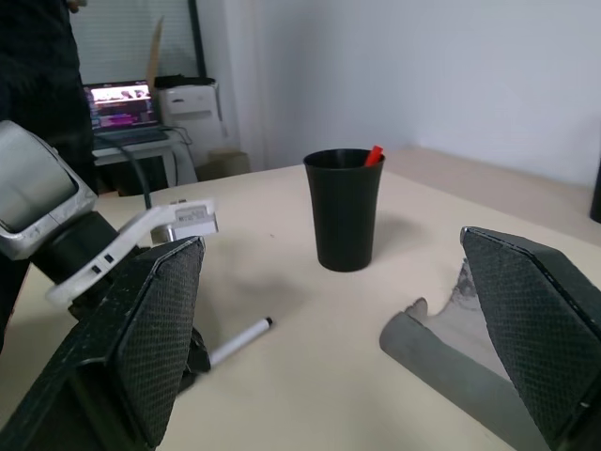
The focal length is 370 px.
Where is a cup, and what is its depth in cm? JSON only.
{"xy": [353, 220], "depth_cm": 36.8}
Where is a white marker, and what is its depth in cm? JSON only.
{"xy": [254, 333], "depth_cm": 30.7}
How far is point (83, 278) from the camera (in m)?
0.225
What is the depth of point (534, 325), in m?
0.071
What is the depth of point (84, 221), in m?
0.236
